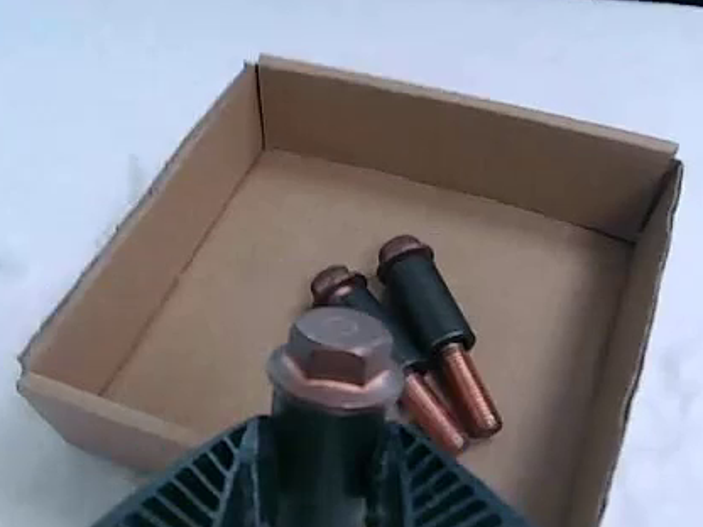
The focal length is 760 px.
Operator: Tell me by how much the spot at pixel (256, 247) is farther from the camera than the spot at pixel (433, 304). Report lengths in metres. Number only.
Robot: 0.040
Operator: Tell me by how much the spot at pixel (328, 17) is farther from the camera than the sleeved bolt at pixel (332, 364). Report lengths in metres. Number only.
Robot: 0.260
Operator: Tell me by how much the spot at pixel (134, 108) is farther from the camera than the cardboard box at pixel (463, 132). Report lengths in metres. Number only.
Robot: 0.065
Operator: Tell me by how much the spot at pixel (105, 14) is farther from the camera than the spot at pixel (627, 500). Report lengths in metres. Number only.
Robot: 0.169
Operator: camera to the spot at pixel (41, 262) distance pls
Report lengths in metres. Number only.
Robot: 0.283
Operator: What distance separates the cardboard box at pixel (463, 132) from the sleeved bolt at pixel (332, 364), in metres? Number only.
Robot: 0.175
